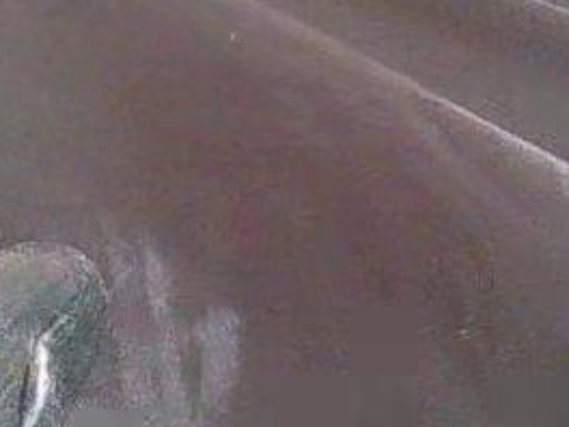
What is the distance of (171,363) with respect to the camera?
0.495 feet

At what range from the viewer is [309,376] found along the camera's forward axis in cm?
14.8

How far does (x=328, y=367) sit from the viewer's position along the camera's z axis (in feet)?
0.488

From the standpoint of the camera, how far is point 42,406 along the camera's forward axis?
80 millimetres

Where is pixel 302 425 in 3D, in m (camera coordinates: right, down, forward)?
(0.003, 0.034, 0.142)

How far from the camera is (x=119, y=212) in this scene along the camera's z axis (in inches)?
7.09

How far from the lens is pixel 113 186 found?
0.186 meters

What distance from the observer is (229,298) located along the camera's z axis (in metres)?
0.161

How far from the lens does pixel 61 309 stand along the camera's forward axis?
0.280 feet

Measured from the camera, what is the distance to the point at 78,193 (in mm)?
186

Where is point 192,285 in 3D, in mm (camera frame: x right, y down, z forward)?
(-17, 13, 164)
